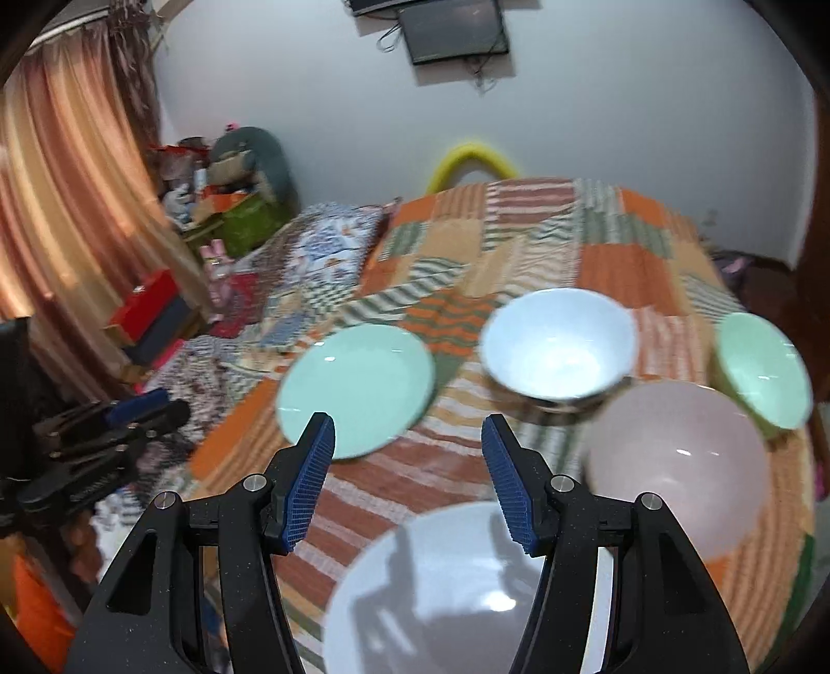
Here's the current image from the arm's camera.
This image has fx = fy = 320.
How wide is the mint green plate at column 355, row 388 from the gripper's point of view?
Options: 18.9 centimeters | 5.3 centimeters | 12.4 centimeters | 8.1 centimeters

18.9 centimeters

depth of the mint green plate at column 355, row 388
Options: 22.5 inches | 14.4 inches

14.4 inches

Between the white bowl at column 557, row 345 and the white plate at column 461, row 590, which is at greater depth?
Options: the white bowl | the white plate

the white bowl

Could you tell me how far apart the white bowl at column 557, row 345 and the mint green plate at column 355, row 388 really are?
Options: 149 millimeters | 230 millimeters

230 millimeters

